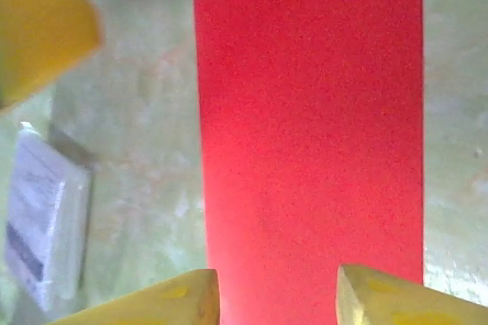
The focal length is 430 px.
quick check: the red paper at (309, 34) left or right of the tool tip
right
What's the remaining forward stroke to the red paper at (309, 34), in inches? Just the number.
3.5
